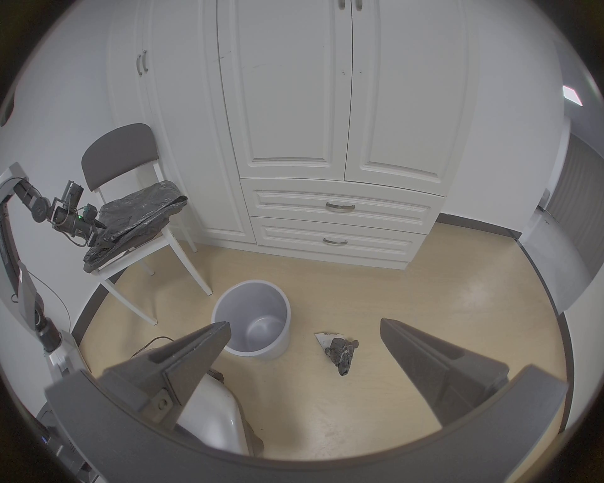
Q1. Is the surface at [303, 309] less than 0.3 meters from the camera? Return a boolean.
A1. false

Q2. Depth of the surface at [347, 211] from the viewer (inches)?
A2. Approximately 24.0 inches.

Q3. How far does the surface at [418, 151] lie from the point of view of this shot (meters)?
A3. Somewhere near 0.405 meters.

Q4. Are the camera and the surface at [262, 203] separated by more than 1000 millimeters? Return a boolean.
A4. false

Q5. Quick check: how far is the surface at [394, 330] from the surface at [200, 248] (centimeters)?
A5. The distance is about 112.7 centimeters.

